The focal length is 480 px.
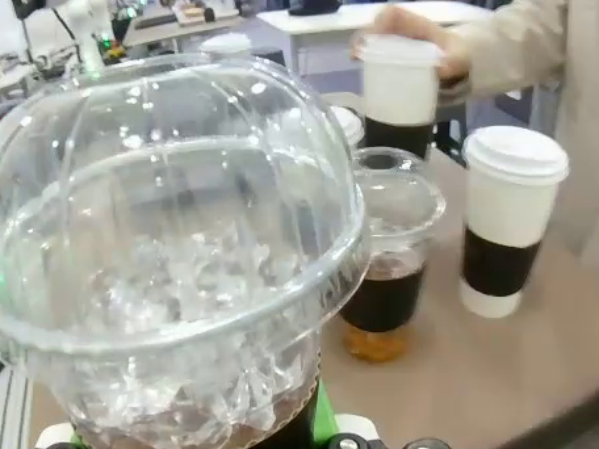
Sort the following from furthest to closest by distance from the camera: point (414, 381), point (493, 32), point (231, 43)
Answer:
point (231, 43) → point (493, 32) → point (414, 381)

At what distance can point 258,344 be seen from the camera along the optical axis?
82 millimetres

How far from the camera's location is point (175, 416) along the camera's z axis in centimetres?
8.2

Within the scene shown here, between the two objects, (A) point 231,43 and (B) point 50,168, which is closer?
(B) point 50,168

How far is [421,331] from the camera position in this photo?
1.386ft

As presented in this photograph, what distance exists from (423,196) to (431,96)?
167mm

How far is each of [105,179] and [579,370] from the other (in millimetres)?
421

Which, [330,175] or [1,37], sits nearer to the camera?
[330,175]

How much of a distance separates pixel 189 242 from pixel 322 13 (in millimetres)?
2214

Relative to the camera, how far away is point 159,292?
79 mm

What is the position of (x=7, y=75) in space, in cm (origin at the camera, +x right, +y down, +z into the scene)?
(-146.7, -77.8, 201.3)

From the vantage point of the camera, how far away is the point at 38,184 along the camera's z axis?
0.081m

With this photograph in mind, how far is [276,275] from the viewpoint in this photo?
85 mm

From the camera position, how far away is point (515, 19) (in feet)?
1.678

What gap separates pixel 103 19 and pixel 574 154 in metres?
2.907

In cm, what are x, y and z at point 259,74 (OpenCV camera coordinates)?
(-0.8, -3.2, 9.7)

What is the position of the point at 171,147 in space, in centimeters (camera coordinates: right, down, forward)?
(-2.4, -1.4, 8.6)

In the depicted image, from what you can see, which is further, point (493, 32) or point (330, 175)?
point (493, 32)

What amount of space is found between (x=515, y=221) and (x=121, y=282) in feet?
1.151

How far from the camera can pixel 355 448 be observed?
99mm

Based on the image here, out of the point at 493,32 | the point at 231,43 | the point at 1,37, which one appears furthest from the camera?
the point at 1,37

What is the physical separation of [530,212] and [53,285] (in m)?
0.362

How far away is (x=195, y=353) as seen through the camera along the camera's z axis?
7.6 cm
